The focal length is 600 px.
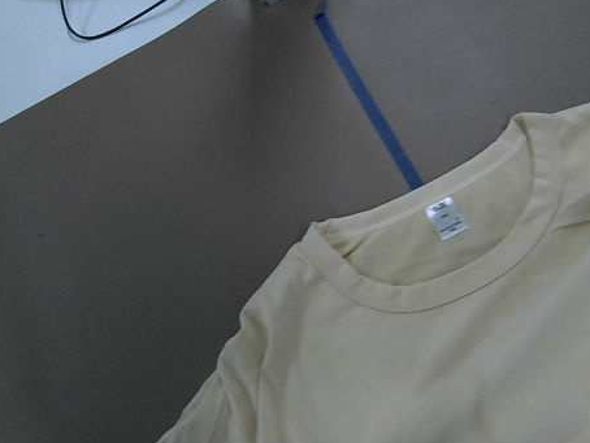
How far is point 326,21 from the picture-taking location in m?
0.477

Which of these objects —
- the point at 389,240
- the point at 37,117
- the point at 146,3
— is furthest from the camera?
the point at 146,3

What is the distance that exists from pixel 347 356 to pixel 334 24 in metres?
0.258

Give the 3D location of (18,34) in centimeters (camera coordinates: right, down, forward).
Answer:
(-31.0, -21.0, 67.5)

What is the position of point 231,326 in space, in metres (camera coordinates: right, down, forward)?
(-0.044, 0.074, 0.426)

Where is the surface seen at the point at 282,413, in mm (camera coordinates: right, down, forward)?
(-8, 127, 401)

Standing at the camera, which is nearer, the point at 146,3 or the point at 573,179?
the point at 573,179

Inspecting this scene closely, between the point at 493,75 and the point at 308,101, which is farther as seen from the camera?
the point at 308,101

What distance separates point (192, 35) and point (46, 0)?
0.922ft

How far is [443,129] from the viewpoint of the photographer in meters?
0.431

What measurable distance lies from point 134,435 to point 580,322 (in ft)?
0.977

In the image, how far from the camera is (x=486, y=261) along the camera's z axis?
1.306ft

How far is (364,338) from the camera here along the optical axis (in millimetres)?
403

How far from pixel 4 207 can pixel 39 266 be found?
66 mm

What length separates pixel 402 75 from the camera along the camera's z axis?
0.450m

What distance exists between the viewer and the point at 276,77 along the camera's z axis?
1.554 ft

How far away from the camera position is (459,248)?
15.93 inches

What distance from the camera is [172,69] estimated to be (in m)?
0.497

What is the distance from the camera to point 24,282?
0.474 metres

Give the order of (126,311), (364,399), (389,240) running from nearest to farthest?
(364,399), (389,240), (126,311)

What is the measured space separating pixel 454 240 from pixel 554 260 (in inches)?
2.54

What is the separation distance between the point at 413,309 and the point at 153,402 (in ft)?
0.625

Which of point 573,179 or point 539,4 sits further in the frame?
point 539,4
